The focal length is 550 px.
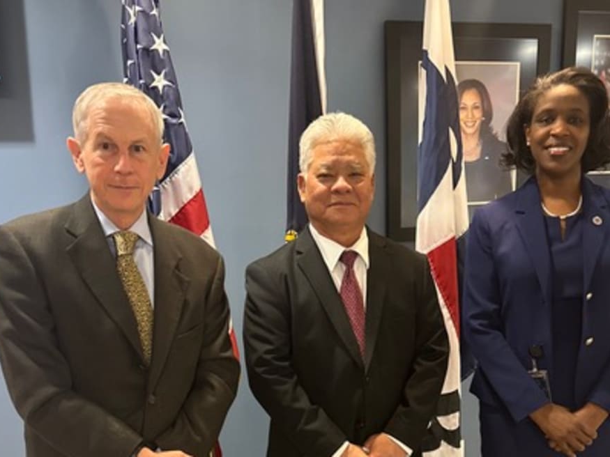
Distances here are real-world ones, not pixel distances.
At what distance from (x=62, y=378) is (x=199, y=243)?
428 mm

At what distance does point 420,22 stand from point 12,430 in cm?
220

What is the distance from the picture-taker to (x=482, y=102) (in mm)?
2239

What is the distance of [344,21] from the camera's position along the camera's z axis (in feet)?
7.09

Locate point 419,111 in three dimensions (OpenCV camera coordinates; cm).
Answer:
(41, -41, 195)

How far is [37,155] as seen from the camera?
203 centimetres

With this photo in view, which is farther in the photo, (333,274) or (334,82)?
(334,82)

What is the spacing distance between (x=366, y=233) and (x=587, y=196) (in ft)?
2.09

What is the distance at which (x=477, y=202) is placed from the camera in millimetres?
2309

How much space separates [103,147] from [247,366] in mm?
650

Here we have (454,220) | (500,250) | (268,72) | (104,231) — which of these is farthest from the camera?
(268,72)

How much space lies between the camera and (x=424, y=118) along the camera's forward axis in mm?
1803

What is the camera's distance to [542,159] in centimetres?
151

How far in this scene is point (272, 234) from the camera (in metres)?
2.22

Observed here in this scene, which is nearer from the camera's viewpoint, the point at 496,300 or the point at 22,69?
the point at 496,300

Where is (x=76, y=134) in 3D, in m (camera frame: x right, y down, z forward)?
(-0.50, -0.21, 1.24)

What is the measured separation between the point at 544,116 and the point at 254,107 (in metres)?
1.08

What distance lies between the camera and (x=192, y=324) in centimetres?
129

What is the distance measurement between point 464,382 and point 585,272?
1.11m

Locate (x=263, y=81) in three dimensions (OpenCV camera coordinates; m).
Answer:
(-0.16, -0.57, 2.14)

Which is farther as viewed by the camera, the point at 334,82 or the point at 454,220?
the point at 334,82

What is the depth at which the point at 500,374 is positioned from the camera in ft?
4.96

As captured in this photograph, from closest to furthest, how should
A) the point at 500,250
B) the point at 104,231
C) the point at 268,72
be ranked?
the point at 104,231 < the point at 500,250 < the point at 268,72
